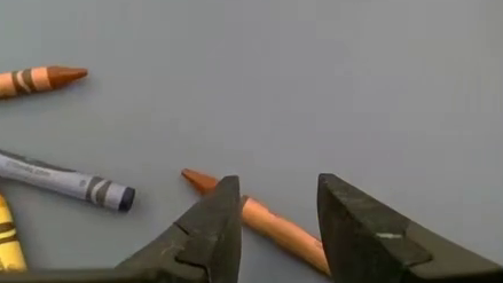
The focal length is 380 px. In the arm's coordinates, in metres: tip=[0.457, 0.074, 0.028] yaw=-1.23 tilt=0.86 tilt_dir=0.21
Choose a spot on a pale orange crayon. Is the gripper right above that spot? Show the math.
Pale orange crayon: pixel (259, 221)
Spot straight below the gripper: (262, 220)
Offset right in the image ~ -0.001 m
Offset up in the image ~ 0.000 m
Image right, in the arm's axes = (cos(yaw), sin(yaw)) = (cos(-1.23), sin(-1.23)) = (0.334, -0.942)
Image up, in the arm's axes = (-sin(yaw), cos(yaw)) = (0.942, 0.334)
Move = offset right * image right + offset up * image up = -0.001 * (0.334, -0.942) + 0.000 * (0.942, 0.334) = (0.000, 0.001) m
New position = tip + move = (0.457, 0.074) + (0.000, 0.001) = (0.457, 0.075) m
Length of the move = sqrt(0.000**2 + 0.001**2) = 0.001 m
Lined up (within 0.02 m)? 0.001 < 0.02, so yes
